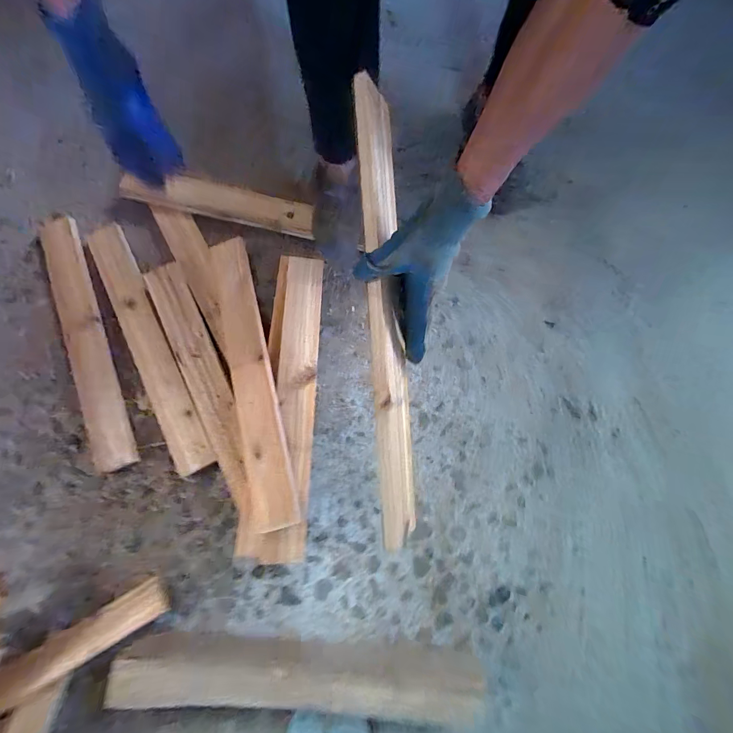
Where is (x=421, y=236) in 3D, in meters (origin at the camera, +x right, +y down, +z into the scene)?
(0.050, -0.120, 0.329)

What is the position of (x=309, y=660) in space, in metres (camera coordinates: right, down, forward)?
(-0.081, 0.415, 0.504)

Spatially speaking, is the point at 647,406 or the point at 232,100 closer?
the point at 647,406

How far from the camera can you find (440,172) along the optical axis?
70.4cm

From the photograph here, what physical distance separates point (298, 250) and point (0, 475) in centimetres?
64.5

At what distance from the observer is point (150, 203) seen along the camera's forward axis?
2.197 ft

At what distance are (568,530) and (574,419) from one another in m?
0.173

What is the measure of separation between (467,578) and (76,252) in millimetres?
903

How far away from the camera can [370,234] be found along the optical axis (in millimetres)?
371

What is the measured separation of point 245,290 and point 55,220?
436 mm

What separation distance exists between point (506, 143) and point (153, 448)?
2.110 feet

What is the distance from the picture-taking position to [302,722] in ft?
1.641

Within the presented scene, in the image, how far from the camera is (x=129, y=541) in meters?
0.574

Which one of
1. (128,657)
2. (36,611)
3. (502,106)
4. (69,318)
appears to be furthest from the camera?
(69,318)

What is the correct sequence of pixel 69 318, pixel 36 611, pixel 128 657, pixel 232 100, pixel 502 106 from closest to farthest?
pixel 502 106, pixel 128 657, pixel 36 611, pixel 69 318, pixel 232 100

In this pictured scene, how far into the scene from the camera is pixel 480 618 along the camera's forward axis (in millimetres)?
537

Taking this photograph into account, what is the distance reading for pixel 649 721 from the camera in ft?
1.540

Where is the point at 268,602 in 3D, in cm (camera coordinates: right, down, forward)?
(-15.1, 36.4, 55.1)

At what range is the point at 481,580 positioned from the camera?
1.807ft

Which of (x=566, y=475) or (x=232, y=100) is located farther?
(x=232, y=100)

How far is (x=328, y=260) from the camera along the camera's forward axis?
0.650 metres

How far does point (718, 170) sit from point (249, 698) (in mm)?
1158

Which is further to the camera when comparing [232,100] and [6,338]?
[232,100]
